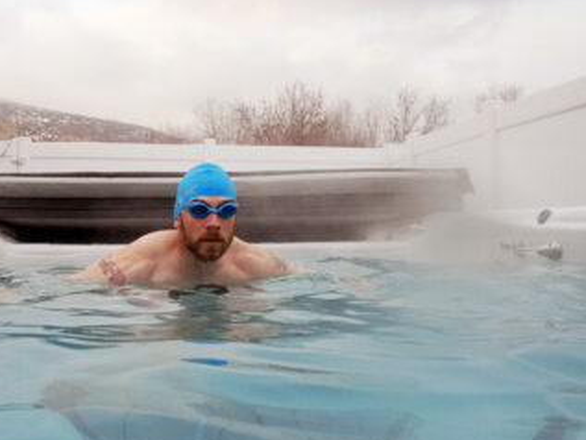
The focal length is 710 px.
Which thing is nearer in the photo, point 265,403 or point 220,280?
point 265,403

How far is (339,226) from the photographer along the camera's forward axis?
15.1 feet

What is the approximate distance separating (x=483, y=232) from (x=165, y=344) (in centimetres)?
242

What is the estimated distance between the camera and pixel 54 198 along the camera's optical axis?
4.23 meters

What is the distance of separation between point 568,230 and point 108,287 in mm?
1723

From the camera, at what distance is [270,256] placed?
9.69 feet

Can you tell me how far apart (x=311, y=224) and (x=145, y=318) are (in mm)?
2664

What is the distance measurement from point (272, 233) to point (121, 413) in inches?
140

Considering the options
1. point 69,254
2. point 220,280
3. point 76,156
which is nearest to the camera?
point 220,280

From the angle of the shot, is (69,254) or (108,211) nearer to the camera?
(69,254)

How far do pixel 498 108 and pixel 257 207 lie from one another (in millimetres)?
2492

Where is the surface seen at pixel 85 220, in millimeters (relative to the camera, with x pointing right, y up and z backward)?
(-1309, -3, -4335)

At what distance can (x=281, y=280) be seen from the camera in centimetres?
279

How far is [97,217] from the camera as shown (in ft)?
14.2

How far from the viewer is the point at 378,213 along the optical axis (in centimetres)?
449

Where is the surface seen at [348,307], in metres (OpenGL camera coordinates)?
(0.16, -0.27, -2.21)

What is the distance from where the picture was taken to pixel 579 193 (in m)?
4.77

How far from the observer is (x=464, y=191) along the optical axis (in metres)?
4.67

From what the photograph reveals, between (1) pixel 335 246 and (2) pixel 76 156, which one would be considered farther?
(2) pixel 76 156

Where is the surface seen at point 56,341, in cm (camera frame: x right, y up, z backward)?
(-55, -28, -157)

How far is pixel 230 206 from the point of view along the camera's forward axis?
2.58m

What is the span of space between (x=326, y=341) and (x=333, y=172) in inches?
113

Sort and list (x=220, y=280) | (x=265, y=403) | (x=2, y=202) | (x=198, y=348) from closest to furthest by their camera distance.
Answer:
(x=265, y=403), (x=198, y=348), (x=220, y=280), (x=2, y=202)
